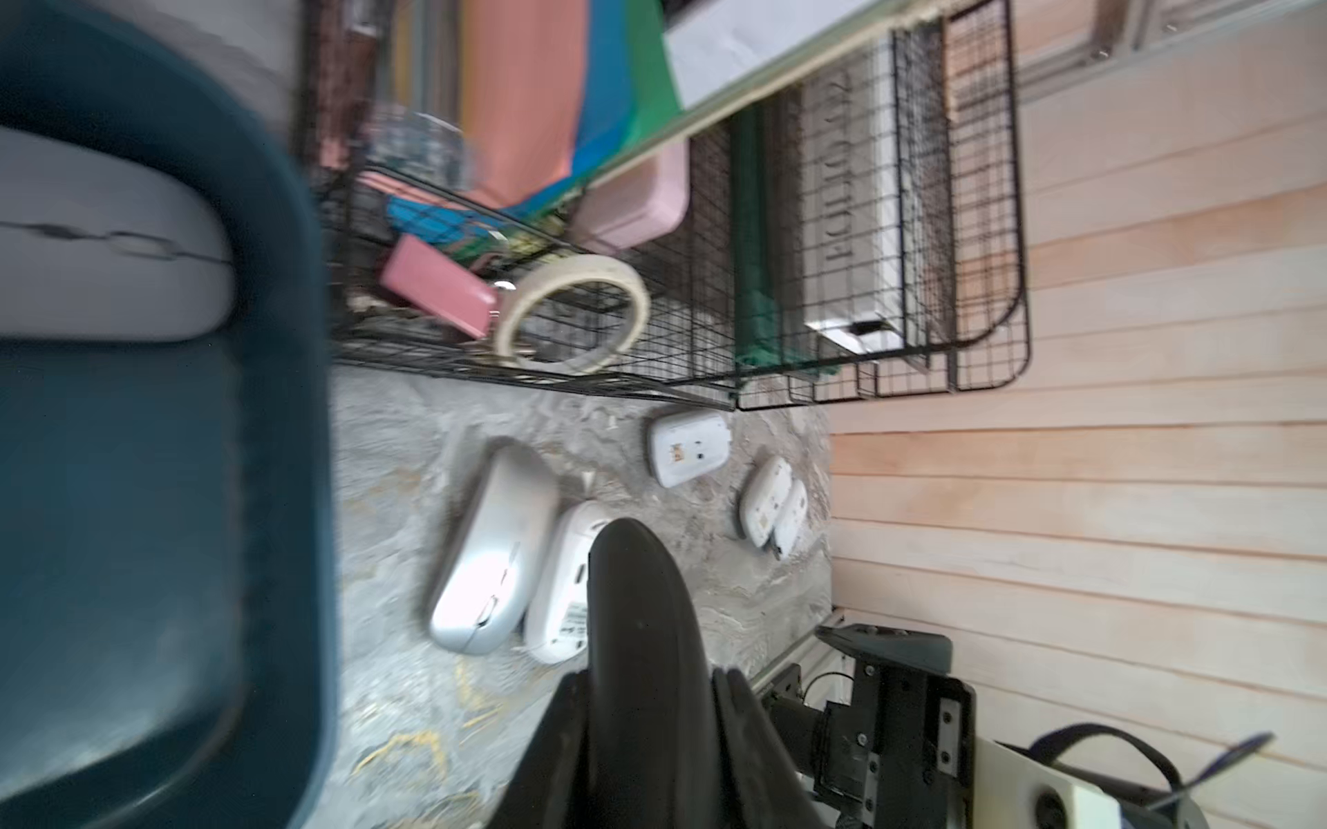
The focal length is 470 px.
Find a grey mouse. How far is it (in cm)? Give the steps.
Location: (495, 559)
Endpoints: (457, 534), (541, 572)
Size in the image = sqrt((541 - 457)^2 + (572 - 534)^2) = 92 px
Actual size: about 5.3 cm
Depth = focal length * actual size / size in the image = 470 * 5.3 / 92 = 27.1 cm
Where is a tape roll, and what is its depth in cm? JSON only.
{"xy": [587, 269], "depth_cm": 22.9}
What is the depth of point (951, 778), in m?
0.255
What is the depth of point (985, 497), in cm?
66.0
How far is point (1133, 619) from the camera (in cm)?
57.3
